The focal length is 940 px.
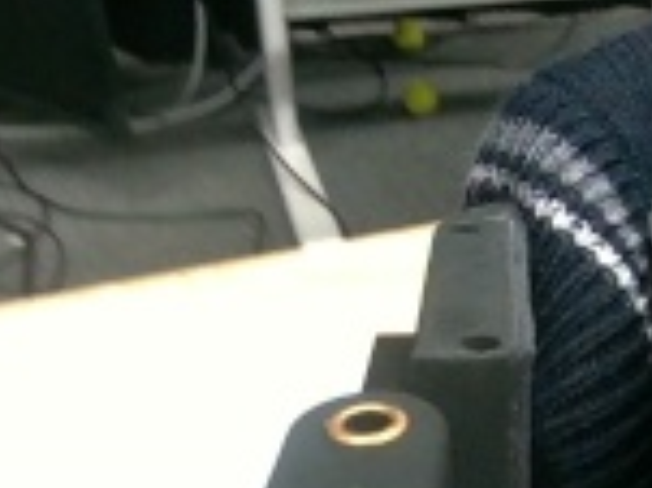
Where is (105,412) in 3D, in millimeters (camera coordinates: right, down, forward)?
(-79, 63, 367)

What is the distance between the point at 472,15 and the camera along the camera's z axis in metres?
2.090

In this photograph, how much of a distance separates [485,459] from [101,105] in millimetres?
1549

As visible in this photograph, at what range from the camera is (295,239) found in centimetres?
151.8

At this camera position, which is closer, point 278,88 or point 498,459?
point 498,459

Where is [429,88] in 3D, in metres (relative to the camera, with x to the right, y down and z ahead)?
(0.203, -0.295, 1.819)

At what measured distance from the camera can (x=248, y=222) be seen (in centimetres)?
156.2

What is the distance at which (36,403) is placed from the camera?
14.79 inches

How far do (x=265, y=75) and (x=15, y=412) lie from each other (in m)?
1.295

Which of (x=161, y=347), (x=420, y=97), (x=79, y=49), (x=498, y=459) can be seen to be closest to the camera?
(x=498, y=459)

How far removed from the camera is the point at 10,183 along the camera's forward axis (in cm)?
168.1

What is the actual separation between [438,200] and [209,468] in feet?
4.221

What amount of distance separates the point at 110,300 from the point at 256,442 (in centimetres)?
12.4

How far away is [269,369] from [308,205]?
3.974ft

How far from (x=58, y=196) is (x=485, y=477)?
63.98 inches

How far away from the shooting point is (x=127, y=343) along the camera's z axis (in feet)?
1.313

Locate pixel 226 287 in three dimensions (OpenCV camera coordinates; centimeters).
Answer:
(-4.1, 2.0, 42.5)

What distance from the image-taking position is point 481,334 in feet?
0.285

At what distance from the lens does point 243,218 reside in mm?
1576

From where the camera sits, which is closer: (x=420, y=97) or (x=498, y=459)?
(x=498, y=459)

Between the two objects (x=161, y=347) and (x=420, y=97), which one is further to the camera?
(x=420, y=97)

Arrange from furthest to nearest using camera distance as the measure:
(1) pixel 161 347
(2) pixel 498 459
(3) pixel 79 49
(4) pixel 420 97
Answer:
(4) pixel 420 97 > (3) pixel 79 49 > (1) pixel 161 347 > (2) pixel 498 459

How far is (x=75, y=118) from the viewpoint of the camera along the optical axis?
5.309 feet
